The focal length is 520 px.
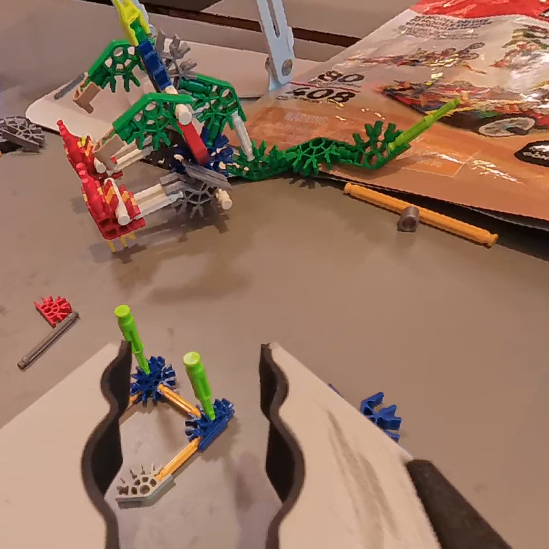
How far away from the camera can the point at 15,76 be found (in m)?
0.511

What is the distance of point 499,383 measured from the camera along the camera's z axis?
219 millimetres

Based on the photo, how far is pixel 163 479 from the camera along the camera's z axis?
0.180 meters

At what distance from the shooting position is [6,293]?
27.3 cm

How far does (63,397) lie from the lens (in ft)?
0.331

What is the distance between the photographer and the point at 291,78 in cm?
42.3

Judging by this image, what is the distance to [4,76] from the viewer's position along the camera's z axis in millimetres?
514

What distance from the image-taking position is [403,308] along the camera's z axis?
0.838ft
